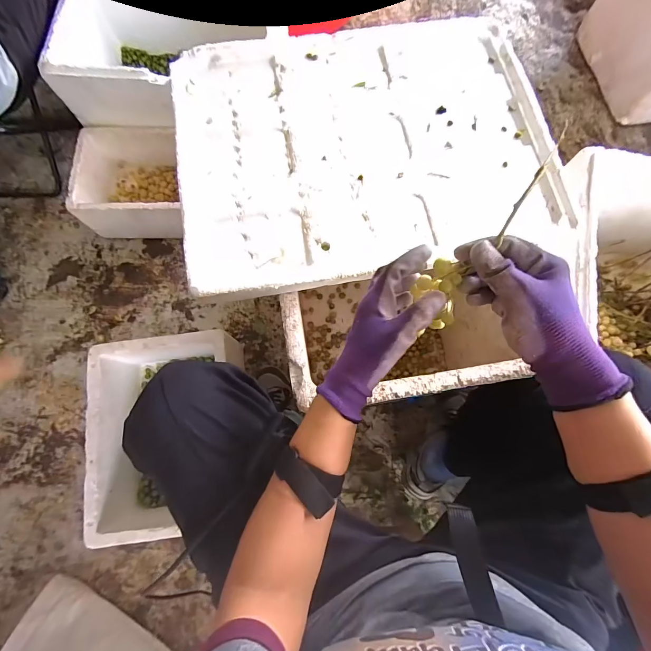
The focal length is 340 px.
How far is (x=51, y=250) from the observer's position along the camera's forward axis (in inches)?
32.42

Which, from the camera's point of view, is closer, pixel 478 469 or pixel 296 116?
pixel 296 116

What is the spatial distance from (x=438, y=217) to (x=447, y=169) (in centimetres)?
8.1

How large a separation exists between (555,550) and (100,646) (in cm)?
77.8

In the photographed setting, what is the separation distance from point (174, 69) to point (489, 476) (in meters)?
0.820

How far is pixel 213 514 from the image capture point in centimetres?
33.8

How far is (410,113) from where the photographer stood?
1.691ft

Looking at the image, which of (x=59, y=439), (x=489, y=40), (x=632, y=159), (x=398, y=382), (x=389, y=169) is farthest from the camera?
(x=59, y=439)

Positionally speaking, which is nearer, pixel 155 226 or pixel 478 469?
pixel 478 469

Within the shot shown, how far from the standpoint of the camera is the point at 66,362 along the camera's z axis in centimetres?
76.8

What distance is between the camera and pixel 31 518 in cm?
69.8

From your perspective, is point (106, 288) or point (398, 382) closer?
point (398, 382)

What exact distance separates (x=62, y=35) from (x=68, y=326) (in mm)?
614

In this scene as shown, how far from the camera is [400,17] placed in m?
1.047

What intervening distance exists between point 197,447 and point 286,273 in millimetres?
234

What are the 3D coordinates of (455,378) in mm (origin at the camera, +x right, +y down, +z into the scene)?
(171, 70, 443)

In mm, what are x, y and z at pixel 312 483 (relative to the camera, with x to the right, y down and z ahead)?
(-12, 141, 299)

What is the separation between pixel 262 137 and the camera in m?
0.500

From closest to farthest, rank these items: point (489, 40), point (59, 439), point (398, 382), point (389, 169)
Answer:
point (398, 382)
point (389, 169)
point (489, 40)
point (59, 439)

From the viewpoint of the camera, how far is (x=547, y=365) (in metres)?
0.279

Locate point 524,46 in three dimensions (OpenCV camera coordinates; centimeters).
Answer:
(60.2, -84.5, 101.8)

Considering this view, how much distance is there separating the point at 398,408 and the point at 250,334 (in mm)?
386

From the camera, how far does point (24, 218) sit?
84.2 cm
